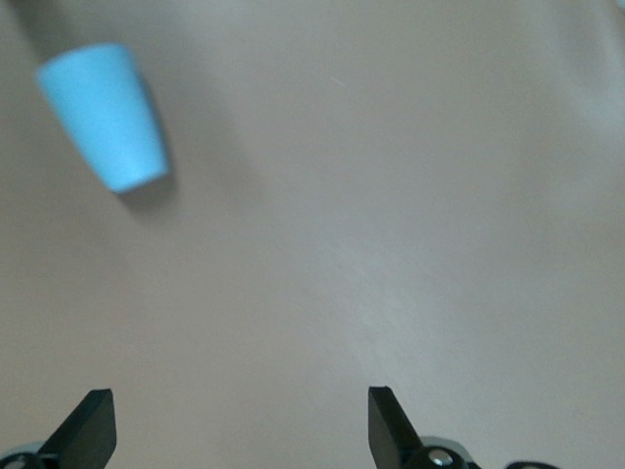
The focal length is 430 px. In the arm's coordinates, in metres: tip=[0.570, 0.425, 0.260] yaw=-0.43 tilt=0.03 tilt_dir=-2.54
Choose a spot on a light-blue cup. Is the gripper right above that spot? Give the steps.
Light-blue cup: pixel (93, 87)
Where the gripper would land: (260, 263)
Offset right in the picture ≈ -0.123 m
Offset up in the picture ≈ 0.150 m
Picture right, in the arm's axes = (cos(yaw), sin(yaw)) = (cos(-0.43), sin(-0.43)) = (0.909, -0.417)
Picture up, in the arm's axes = (-sin(yaw), cos(yaw)) = (0.417, 0.909)
Move = offset right × picture right + offset up × picture up = -0.123 × (0.909, -0.417) + 0.150 × (0.417, 0.909) = (-0.049, 0.188) m
Goal = tip + move = (0.570, 0.425) + (-0.049, 0.188) = (0.521, 0.613) m
Length of the move = √((-0.049)² + 0.188²) = 0.194 m
Lined up (within 0.02 m)? 0.194 ≥ 0.02, so no
